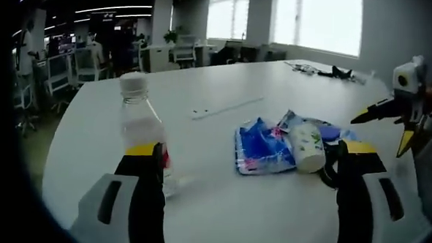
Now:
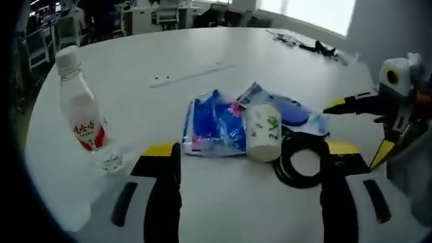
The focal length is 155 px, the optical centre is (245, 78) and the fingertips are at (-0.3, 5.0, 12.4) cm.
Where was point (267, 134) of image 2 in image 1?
[313, 146]
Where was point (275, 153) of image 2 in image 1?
[321, 162]
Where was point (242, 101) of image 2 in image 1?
[281, 126]
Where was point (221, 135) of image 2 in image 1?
[274, 153]
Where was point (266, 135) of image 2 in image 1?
[313, 147]
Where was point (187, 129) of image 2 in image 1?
[238, 153]
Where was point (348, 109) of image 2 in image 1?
[371, 117]
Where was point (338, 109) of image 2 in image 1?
[363, 118]
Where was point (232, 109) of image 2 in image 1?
[274, 134]
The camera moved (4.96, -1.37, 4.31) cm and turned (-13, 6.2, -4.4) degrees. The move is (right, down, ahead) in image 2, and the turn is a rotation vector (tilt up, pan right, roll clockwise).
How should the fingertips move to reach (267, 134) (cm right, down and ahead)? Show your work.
Same point in image 1: (313, 146)
Lens distortion: too large to triangulate
Depth ≈ 21.1 cm
Right of the camera ≈ 3.1 cm
Down from the camera ≈ 8.0 cm
From the fingertips = (right, down, depth) − fingertips = (3.1, 8.0, 21.1) − (-0.3, 5.0, 12.4) = (3.4, 3.0, 8.7) cm
Would the fingertips close on that exact spot? no
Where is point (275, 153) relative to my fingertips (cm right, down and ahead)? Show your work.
Same point in image 1: (321, 162)
Lens distortion: too large to triangulate
Depth ≈ 21.0 cm
Right of the camera ≈ 4.4 cm
Down from the camera ≈ 11.2 cm
From the fingertips = (right, down, depth) − fingertips = (4.4, 11.2, 21.0) − (-0.3, 5.0, 12.4) = (4.7, 6.2, 8.6) cm
Would the fingertips close on that exact spot? no
